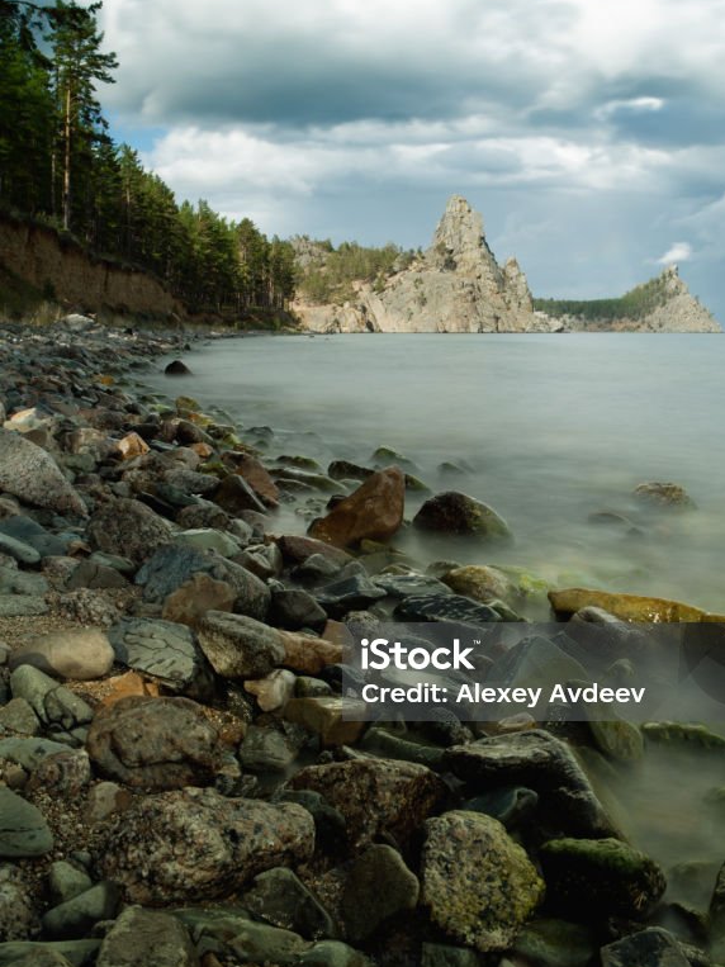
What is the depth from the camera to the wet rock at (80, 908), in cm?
247.3
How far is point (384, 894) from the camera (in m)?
2.88
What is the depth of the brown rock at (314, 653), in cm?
454.7
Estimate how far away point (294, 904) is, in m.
2.77
